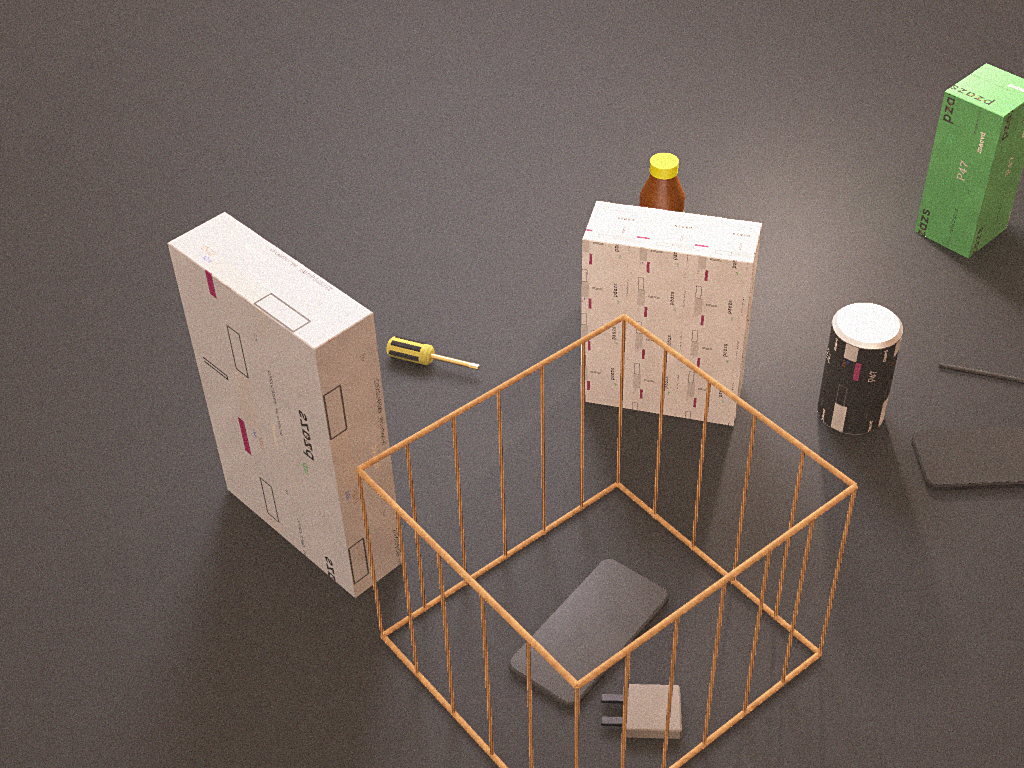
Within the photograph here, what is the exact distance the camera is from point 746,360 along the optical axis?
1474 millimetres

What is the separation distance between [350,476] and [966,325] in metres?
0.723

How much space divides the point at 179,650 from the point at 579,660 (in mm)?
348

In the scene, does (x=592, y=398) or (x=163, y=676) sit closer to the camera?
(x=163, y=676)

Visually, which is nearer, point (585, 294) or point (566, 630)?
point (566, 630)

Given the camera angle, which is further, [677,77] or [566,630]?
[677,77]

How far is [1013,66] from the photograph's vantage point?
1.880 m

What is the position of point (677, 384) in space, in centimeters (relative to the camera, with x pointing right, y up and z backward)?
(16.3, 0.0, -138.4)

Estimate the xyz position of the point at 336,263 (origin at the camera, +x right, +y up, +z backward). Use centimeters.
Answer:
(-20.1, 13.8, -160.9)

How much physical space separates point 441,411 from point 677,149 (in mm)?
538

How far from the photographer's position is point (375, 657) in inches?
47.72

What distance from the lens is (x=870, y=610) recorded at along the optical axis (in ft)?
4.053

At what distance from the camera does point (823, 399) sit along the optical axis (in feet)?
4.548

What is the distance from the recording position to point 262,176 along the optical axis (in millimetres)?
1738

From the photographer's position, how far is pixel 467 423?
1.416 m

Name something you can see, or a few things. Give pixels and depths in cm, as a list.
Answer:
- box [672,299]: 131.3 cm

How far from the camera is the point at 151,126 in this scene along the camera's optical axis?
182.6 cm

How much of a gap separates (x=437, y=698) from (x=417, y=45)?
3.535 ft
